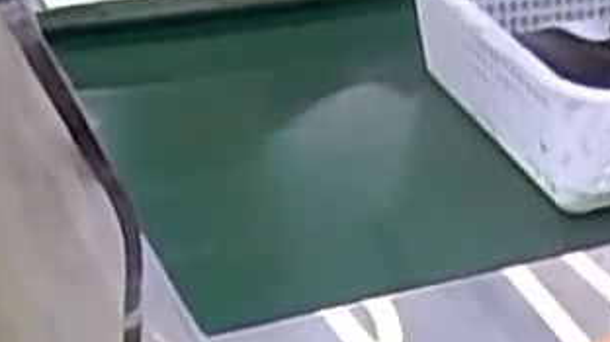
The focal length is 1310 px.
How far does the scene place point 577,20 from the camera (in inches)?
43.16

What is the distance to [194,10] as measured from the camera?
1.08 metres

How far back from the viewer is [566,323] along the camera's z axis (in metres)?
0.79

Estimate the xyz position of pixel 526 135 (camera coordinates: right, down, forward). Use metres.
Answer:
(0.153, -0.024, 0.895)

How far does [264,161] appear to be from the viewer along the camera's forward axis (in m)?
0.97

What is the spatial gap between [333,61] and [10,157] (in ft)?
2.16

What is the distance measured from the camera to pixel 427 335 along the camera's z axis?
0.75 m

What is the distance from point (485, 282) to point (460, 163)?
0.840 ft

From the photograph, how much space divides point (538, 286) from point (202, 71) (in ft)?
1.22

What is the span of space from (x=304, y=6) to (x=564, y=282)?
15.84 inches

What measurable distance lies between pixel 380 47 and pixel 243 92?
12.0cm

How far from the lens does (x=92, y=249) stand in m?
0.44

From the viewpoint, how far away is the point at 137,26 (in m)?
1.07

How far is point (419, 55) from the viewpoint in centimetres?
105.7

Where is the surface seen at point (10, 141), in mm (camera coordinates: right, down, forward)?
(-89, -9, 410)

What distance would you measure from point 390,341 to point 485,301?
79 mm

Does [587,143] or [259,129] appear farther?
[259,129]

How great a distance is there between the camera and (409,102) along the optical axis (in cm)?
103.2

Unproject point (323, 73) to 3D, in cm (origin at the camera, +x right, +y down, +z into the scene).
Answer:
(1.5, -7.8, 104.8)
